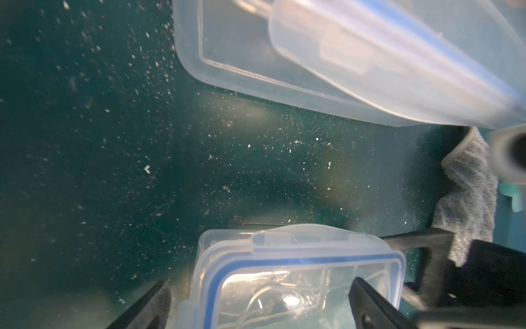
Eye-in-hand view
Query: Left or right: where is the grey cloth @ x=464, y=210 relative to the jaws?
Result: right
Query: Distance the end effector must still advance to draw level with the grey cloth @ x=464, y=210, in meters?
Result: 0.116 m
